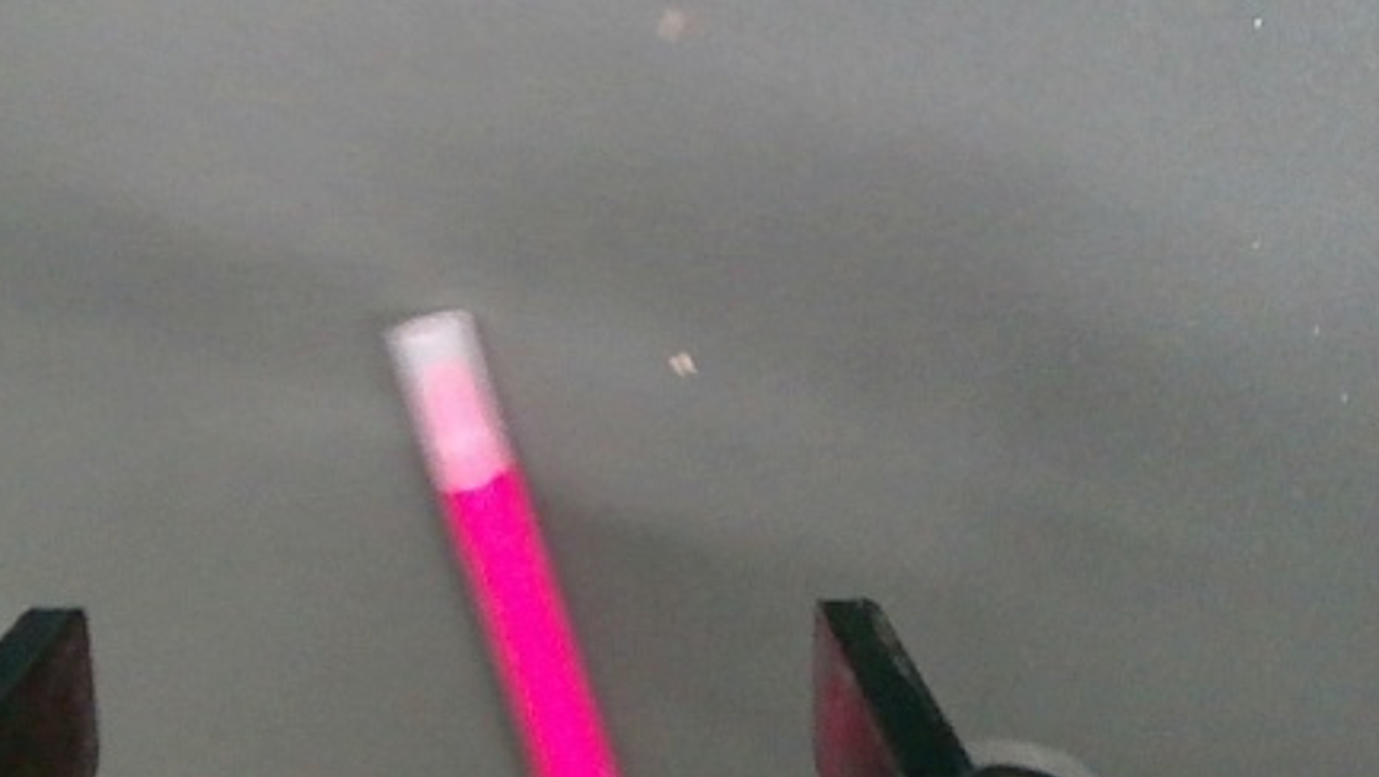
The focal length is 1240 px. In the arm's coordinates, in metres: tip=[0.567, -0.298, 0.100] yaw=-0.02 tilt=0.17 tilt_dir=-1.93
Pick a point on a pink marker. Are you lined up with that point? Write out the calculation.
Pink marker: at (437, 355)
Where the gripper would land: (515, 383)
Error right in the picture ≈ -0.016 m
Error up in the picture ≈ 0.008 m
Picture right, in the arm's axes = (cos(yaw), sin(yaw)) = (cos(-0.02), sin(-0.02)) = (1.000, -0.020)
Picture up, in the arm's axes = (-sin(yaw), cos(yaw)) = (0.020, 1.000)
Move = error right * picture right + error up * picture up = -0.016 * (1.000, -0.020) + 0.008 * (0.020, 1.000) = (-0.016, 0.008) m
Target = tip + move = (0.567, -0.298) + (-0.016, 0.008) = (0.551, -0.290) m
Length of the move = sqrt((-0.016)^2 + 0.008^2) = 0.018 m
Lined up (within 0.02 m)? 0.018 < 0.02, so yes
